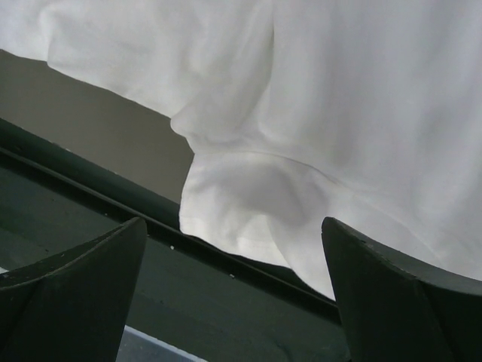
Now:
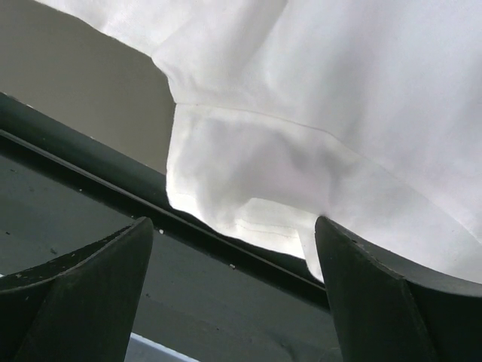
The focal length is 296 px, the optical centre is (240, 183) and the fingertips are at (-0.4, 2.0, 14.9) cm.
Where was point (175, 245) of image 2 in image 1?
[183, 259]
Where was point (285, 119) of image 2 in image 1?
[279, 155]
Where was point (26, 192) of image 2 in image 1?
[62, 216]
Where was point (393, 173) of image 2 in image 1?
[367, 200]
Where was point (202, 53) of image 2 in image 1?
[212, 120]
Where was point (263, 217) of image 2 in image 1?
[262, 235]
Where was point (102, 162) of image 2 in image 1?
[124, 192]
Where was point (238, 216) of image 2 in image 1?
[240, 234]
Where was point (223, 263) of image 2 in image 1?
[224, 273]
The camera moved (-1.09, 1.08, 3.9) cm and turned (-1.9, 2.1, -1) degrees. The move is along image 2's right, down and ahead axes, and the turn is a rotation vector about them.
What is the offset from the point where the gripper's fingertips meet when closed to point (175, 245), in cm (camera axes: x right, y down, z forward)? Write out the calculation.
Same point in image 1: (183, 259)
Lens distortion: small
With the camera's turn undone = (183, 259) rotated by (1.9, -2.1, 1) degrees = (171, 248)
Shift in x = 171 - 175 = -4 px, too small to triangulate
Estimated depth ≈ 19.8 cm
Right of the camera = (x - centre x) × depth / focal length = (175 - 240) × 19.8 / 296 = -4.3 cm
Down from the camera = (y - centre y) × depth / focal length = (245 - 183) × 19.8 / 296 = 4.1 cm
From the fingertips = (right, down, depth) - fingertips = (-4.3, 4.1, 19.8) - (-0.4, 2.0, 14.9) = (-3.9, 2.1, 4.9) cm
If I closed now, would that point be between the fingertips? no
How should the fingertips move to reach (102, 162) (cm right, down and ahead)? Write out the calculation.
Same point in image 1: (124, 192)
Lens distortion: small
With the camera's turn undone = (124, 192) rotated by (1.9, -2.1, 1) degrees = (111, 180)
Shift in y = 180 - 162 = 18 px
Pixels from centre = 180 - 183 = -3 px
Depth = (focal length × move down - pixels from centre × move ahead) / shift = (296 × 1.08 - (-3) × 3.9) / 18 = (319.68 - (-11.7)) / 18 = 331.38 / 18 = 18.4 cm
Right of the camera = (x - centre x) × depth / focal length = (102 - 240) × 18.4 / 296 = -8.6 cm
Down from the camera = (y - centre y) × depth / focal length = (162 - 183) × 18.4 / 296 = -1.3 cm
From the fingertips = (right, down, depth) - fingertips = (-8.6, -1.3, 18.4) - (-0.4, 2.0, 14.9) = (-8.2, -3.3, 3.5) cm
If I closed now, would that point be between the fingertips? no
